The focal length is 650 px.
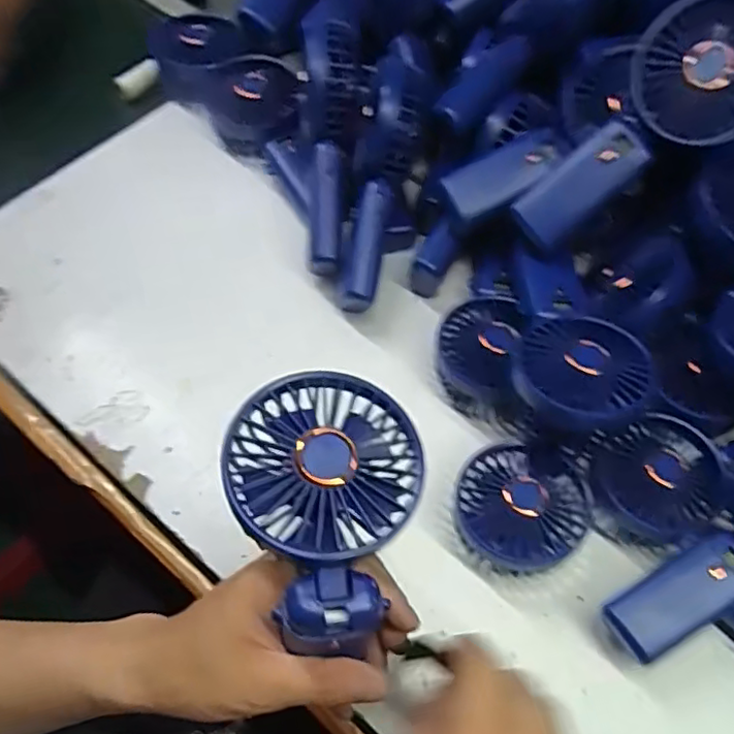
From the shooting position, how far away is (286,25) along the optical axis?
2.249ft

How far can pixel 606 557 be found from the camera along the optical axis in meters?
0.419

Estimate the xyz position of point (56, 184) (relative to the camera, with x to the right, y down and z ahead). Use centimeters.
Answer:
(-27.6, -15.3, 63.7)

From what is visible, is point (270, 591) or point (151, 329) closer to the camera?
point (270, 591)

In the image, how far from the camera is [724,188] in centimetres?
44.7

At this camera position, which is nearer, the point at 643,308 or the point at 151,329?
the point at 643,308

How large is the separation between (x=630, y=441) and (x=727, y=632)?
0.445ft

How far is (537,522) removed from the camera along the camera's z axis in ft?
1.294

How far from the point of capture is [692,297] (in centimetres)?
46.7

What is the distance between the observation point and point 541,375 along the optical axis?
39.9 cm

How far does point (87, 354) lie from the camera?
20.85 inches

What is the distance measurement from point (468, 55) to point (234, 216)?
0.769 ft

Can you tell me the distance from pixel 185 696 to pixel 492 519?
209 millimetres

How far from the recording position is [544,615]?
1.310 feet

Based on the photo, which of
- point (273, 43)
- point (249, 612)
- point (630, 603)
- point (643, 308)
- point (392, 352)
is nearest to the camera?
point (249, 612)

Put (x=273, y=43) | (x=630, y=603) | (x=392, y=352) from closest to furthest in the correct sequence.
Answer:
(x=630, y=603)
(x=392, y=352)
(x=273, y=43)

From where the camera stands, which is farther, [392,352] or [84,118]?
[84,118]

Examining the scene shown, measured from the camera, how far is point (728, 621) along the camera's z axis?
14.78 inches

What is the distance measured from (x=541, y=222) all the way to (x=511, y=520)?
8.32 inches

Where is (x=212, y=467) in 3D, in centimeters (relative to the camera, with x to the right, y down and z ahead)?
(-11.0, 7.6, 46.6)

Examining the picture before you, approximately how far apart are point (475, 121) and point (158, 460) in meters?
0.357

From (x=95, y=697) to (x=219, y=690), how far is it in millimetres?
69

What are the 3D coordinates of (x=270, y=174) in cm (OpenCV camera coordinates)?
(-8.5, -16.4, 63.5)
